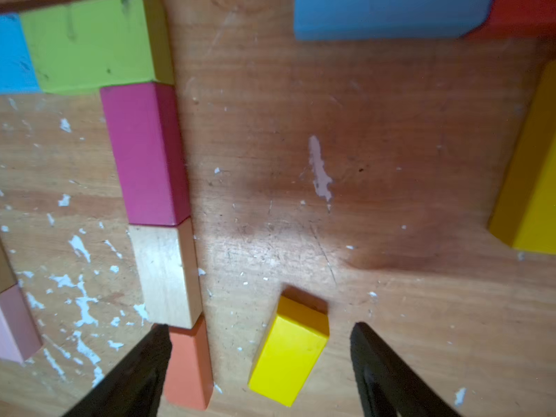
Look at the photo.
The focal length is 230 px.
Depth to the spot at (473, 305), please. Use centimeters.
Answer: 12.0 centimeters.
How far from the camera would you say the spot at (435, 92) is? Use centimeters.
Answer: Looks like 9.5 centimeters.
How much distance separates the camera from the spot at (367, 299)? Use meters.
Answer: I'd estimate 0.128 meters.
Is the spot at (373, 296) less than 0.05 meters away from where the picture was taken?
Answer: Nope.
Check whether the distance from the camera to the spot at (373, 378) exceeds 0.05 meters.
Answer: Yep.
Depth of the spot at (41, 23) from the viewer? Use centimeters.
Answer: I'd estimate 9.4 centimeters.
